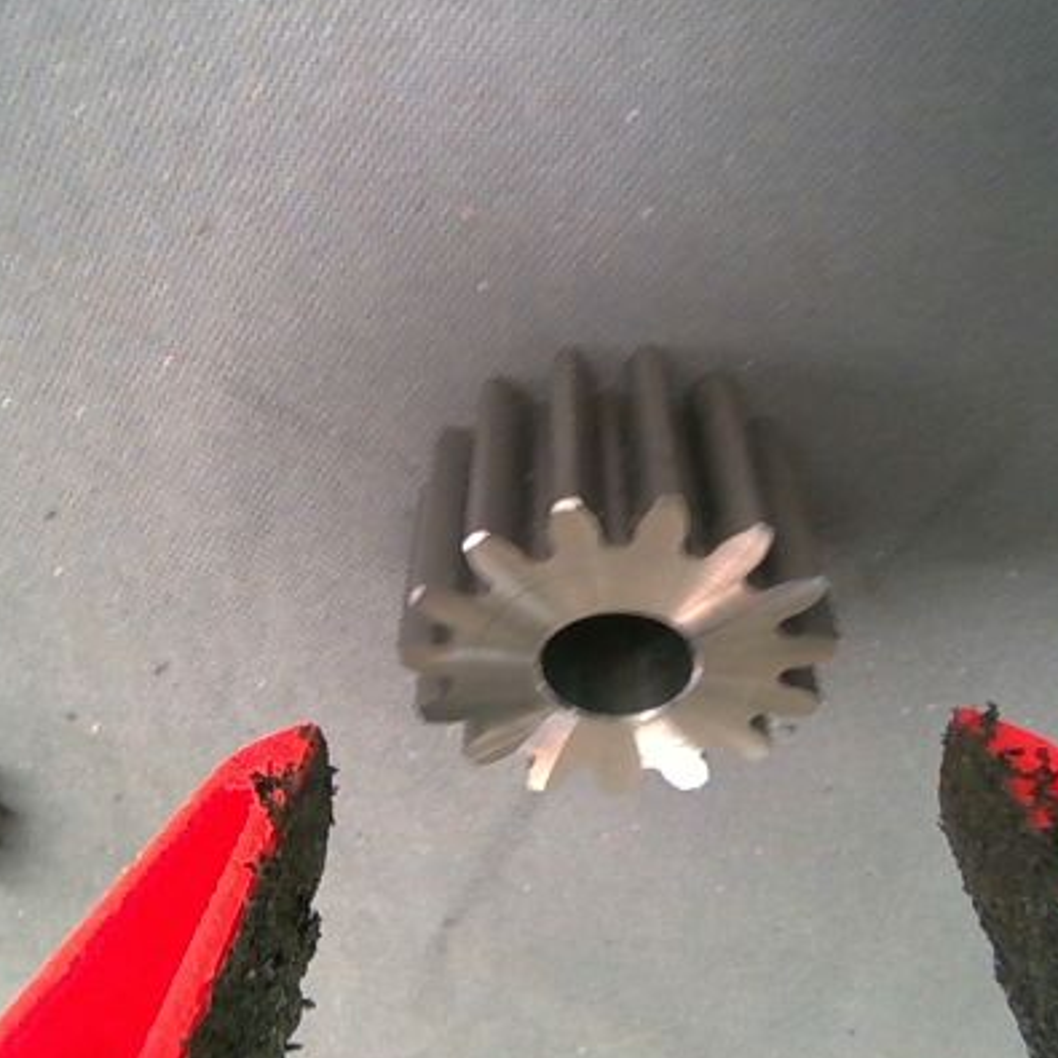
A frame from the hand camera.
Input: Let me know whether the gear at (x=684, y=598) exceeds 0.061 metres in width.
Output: no
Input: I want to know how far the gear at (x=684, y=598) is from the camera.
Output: roughly 0.093 metres
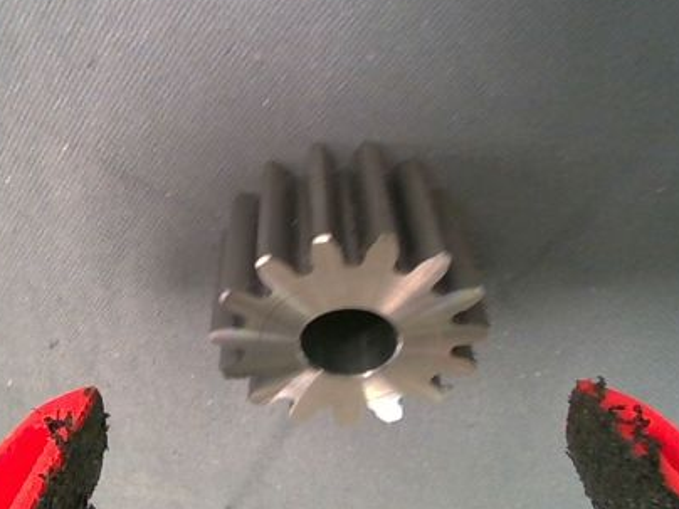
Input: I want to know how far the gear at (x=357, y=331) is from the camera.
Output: roughly 0.105 metres
